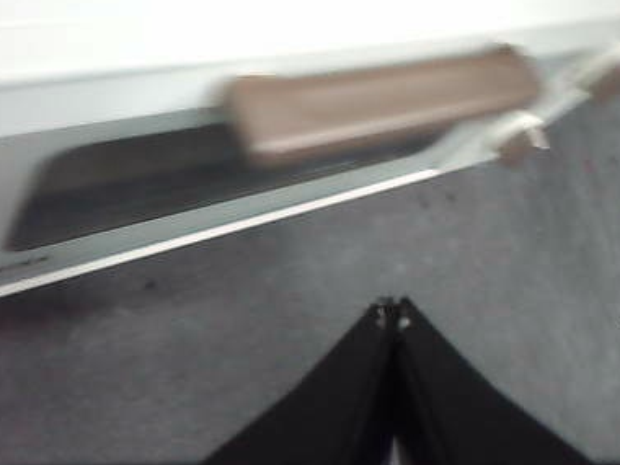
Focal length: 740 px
From the hand's current position, the beige handle at 291,119 is to the left.
In this image, the depth of the beige handle at 291,119 is roughly 8.2 in.
For pointing at the beige handle at 291,119, the required shift in the wrist image is up.
